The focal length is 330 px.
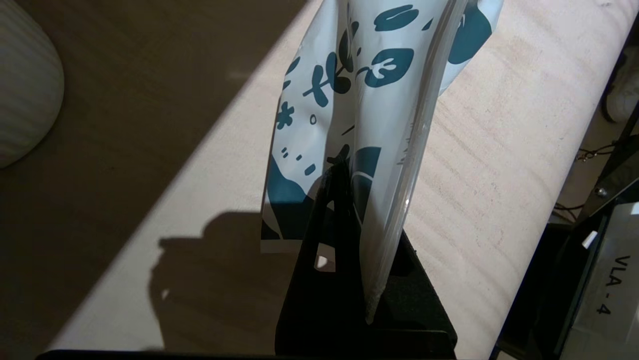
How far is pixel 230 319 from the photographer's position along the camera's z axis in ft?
0.52

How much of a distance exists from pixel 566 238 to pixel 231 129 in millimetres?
423

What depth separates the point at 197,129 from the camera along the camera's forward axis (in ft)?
0.55

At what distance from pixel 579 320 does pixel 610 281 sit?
0.155ft

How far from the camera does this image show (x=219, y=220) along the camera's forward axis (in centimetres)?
16.3

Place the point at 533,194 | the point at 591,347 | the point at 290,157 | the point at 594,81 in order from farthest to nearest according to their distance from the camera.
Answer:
the point at 591,347
the point at 594,81
the point at 533,194
the point at 290,157

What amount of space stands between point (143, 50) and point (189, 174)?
0.233 ft

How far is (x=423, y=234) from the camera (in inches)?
7.14

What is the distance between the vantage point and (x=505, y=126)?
201 mm

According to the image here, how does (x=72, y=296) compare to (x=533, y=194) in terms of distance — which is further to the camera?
(x=533, y=194)

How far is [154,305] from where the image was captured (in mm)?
152

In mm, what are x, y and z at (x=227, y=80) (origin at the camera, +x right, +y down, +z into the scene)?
(-50, -56, 176)

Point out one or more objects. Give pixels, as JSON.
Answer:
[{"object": "bag", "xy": [360, 99]}]

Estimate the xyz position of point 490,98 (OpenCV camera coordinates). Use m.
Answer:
(0.108, -0.054, 0.203)

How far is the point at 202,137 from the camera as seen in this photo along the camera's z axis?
16.9 cm

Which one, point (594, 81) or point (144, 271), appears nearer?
point (144, 271)

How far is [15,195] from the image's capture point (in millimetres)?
149

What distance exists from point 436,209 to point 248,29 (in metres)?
0.15
